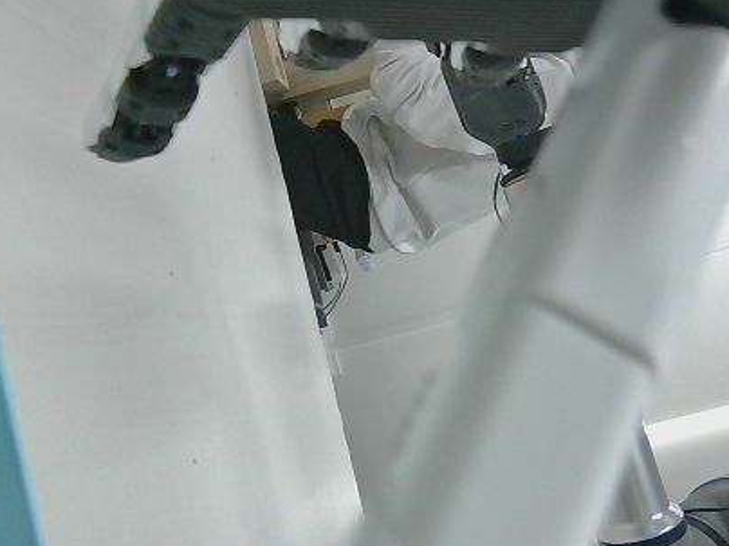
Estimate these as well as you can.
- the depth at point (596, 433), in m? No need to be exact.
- 0.07 m
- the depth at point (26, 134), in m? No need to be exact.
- 0.61 m
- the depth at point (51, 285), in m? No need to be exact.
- 0.60 m
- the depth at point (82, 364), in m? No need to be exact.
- 0.61 m
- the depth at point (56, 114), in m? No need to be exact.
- 0.66 m
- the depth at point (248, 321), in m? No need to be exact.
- 1.02 m
